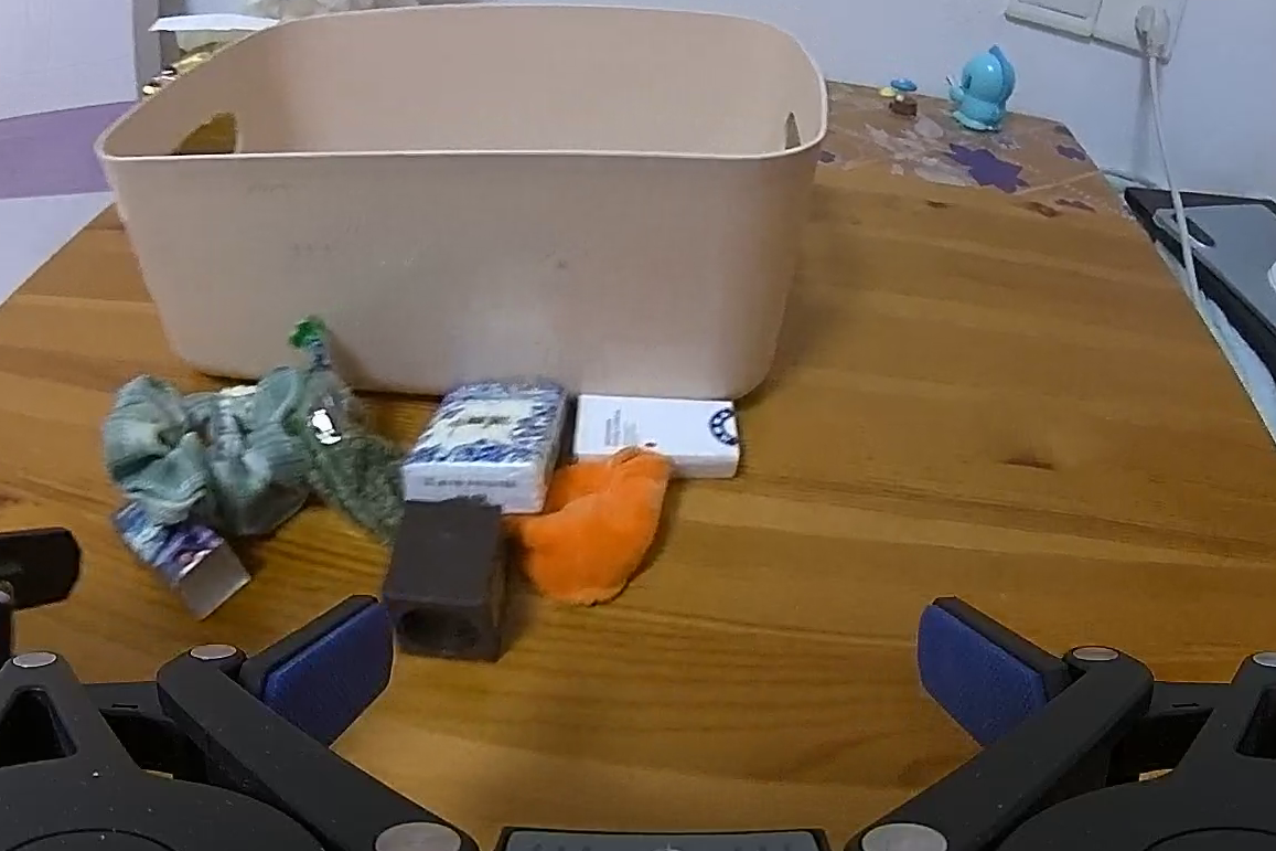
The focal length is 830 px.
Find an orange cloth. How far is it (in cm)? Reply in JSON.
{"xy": [589, 538], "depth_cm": 25.7}
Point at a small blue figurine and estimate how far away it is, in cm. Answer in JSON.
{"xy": [980, 95], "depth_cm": 58.9}
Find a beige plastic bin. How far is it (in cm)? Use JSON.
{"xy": [570, 194], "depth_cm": 24.8}
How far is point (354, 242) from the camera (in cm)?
26.2
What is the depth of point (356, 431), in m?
0.258
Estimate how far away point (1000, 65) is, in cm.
57.1
